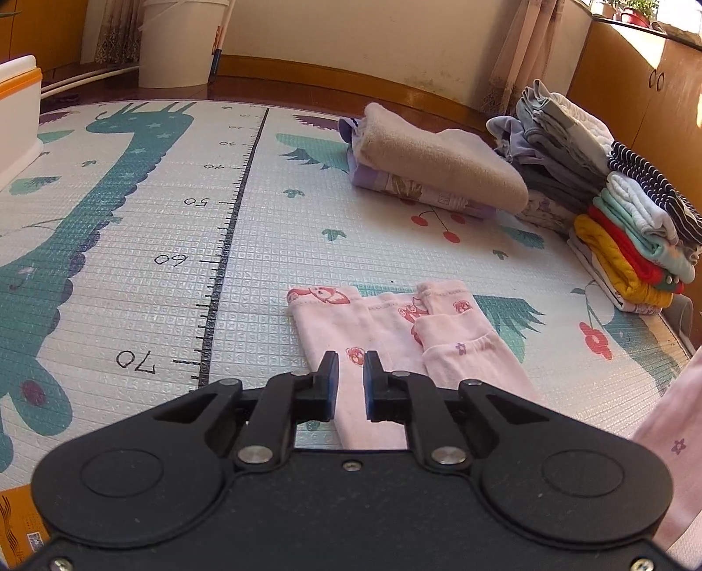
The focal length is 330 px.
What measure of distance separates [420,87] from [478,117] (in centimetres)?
33.2

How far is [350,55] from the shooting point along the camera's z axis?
1.176 m

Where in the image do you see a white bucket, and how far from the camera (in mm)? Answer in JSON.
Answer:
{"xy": [180, 39], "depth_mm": 751}

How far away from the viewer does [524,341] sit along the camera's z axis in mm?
282

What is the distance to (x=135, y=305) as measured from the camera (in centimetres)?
20.1

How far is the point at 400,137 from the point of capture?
375mm

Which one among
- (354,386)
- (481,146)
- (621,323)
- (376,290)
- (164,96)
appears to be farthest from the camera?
(164,96)

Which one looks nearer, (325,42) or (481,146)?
(481,146)

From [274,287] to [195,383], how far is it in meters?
0.104

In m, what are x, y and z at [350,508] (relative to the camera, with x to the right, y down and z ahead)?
(0.000, 0.039, 0.047)

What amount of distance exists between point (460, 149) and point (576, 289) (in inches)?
10.43

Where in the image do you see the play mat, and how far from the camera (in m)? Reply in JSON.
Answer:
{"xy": [131, 245], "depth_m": 0.245}

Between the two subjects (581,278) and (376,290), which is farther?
(581,278)

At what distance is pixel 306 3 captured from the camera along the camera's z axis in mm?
979

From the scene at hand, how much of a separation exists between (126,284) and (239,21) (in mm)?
1374

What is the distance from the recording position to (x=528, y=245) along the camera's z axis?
46.0cm

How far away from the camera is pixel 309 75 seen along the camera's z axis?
1.211m

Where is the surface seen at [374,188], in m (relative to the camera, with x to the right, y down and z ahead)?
(0.029, -0.128, 0.430)

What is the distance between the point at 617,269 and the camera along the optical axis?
1.313 ft
